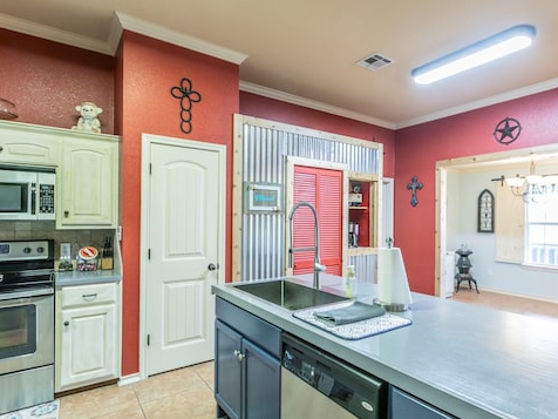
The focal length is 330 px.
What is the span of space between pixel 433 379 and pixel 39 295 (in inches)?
109

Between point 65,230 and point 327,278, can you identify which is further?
point 65,230

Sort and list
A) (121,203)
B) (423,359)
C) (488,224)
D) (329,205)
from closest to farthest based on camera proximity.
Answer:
(423,359), (121,203), (329,205), (488,224)

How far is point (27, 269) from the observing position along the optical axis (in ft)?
9.56

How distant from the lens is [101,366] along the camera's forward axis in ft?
9.27

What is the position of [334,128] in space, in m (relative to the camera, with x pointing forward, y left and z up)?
(5.02, -0.87, 1.23)

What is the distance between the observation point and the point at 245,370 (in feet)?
6.24

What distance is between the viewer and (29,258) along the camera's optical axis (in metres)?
2.99

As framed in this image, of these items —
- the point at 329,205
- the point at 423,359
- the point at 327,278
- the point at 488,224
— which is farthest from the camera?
the point at 488,224

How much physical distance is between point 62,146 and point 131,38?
1.08 metres

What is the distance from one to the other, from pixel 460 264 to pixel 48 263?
22.1 feet

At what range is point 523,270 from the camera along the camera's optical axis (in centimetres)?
587

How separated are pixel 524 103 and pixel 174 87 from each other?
4.11m

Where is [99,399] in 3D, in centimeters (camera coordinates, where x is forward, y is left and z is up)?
(269, 136, -146)

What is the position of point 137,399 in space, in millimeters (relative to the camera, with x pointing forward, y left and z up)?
(2667, 1068, -1463)

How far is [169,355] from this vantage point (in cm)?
310

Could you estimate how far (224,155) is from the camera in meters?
3.40

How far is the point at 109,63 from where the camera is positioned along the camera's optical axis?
349cm

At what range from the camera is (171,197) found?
3148mm

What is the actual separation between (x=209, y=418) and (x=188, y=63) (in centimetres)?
298

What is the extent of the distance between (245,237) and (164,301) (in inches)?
38.3

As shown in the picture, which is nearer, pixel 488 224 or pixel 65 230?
pixel 65 230
